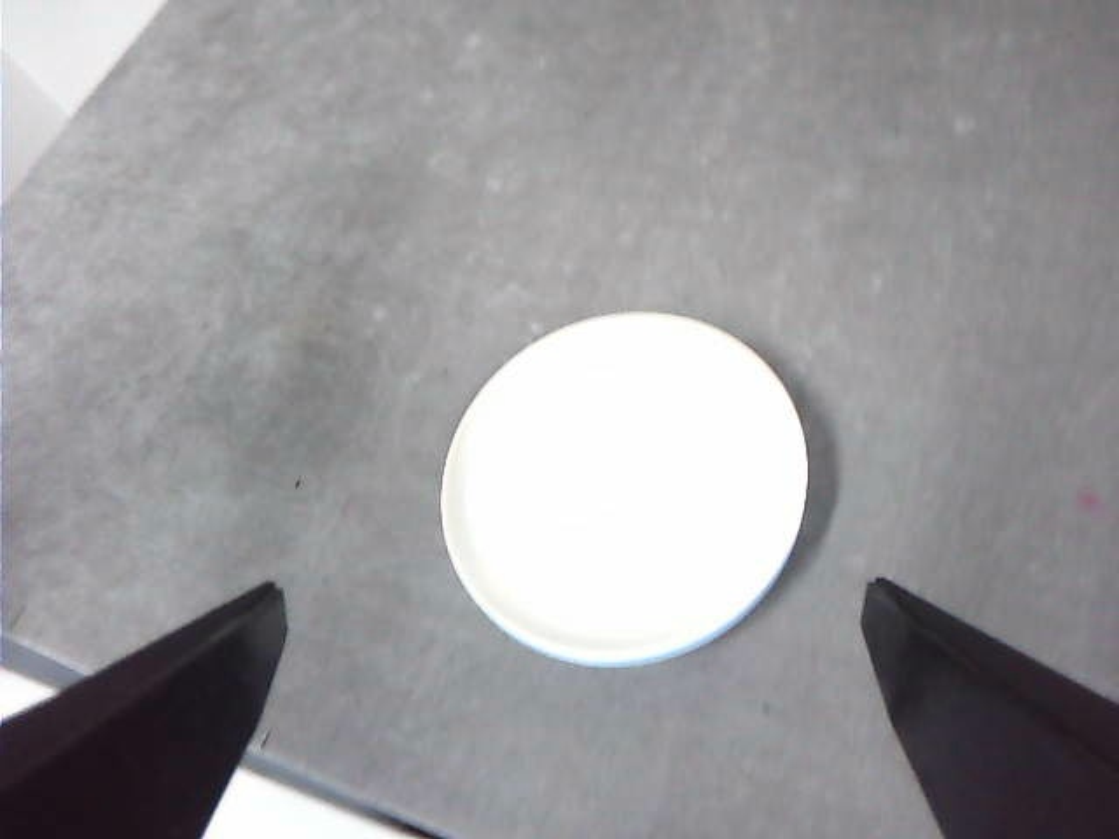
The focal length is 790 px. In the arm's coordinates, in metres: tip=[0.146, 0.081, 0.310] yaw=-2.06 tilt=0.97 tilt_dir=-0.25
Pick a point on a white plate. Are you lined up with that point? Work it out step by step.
White plate: pixel (626, 467)
Where the gripper would land, going straight down: (777, 807)
Offset right in the image ~ -0.060 m
Offset up in the image ~ 0.177 m
Image right, in the arm's axes = (cos(yaw), sin(yaw)) = (cos(-2.06), sin(-2.06)) = (-0.470, -0.883)
Image up, in the arm's axes = (-sin(yaw), cos(yaw)) = (0.883, -0.470)
Move = offset right * image right + offset up * image up = -0.060 * (-0.470, -0.883) + 0.177 * (0.883, -0.470) = (0.184, -0.030) m
Target = tip + move = (0.146, 0.081) + (0.184, -0.030) = (0.330, 0.051) m
Distance to move = sqrt(0.184**2 + (-0.030)**2) = 0.186 m
Lined up (within 0.02 m)? 0.186 >= 0.02, so no
